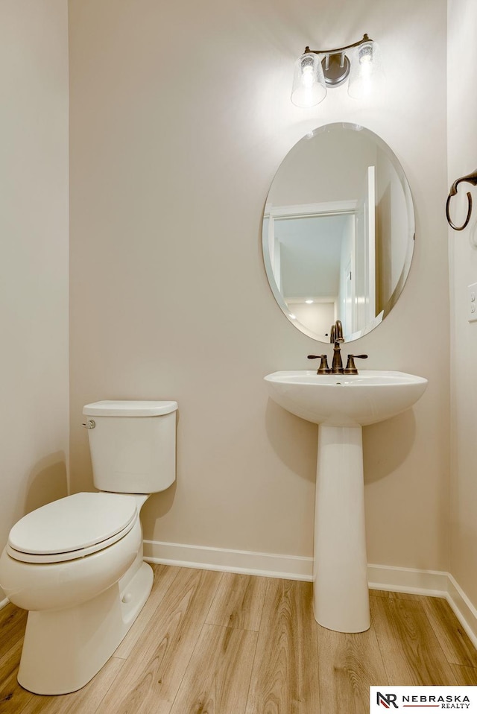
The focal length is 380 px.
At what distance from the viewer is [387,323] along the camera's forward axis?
150 centimetres

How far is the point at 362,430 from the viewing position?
1523 millimetres

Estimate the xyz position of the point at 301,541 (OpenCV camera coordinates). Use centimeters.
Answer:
(26, 77, 158)

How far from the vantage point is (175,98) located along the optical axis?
1.67 m

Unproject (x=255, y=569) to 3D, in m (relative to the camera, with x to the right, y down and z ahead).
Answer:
(0.07, 0.91, 1.62)

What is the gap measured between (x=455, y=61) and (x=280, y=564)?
2049mm

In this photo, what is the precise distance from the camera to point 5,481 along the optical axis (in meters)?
1.43

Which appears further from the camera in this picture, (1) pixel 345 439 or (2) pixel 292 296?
(2) pixel 292 296

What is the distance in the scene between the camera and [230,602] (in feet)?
4.67

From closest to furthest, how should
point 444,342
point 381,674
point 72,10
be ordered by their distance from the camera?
point 381,674
point 444,342
point 72,10

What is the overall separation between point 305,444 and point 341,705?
0.80m

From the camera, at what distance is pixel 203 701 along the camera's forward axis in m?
1.02

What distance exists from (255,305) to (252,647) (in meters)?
1.21

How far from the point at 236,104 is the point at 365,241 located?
80cm

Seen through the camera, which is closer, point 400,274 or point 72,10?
point 400,274

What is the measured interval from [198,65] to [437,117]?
102 cm

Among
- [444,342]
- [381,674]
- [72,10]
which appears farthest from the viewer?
[72,10]

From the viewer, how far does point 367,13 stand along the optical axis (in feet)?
4.92

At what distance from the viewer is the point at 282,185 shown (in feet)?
5.16

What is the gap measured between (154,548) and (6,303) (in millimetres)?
1214

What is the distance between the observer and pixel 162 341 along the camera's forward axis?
1.71 meters

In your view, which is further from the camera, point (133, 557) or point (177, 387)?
point (177, 387)

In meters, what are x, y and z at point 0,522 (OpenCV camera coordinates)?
(-0.88, 0.61, 1.40)
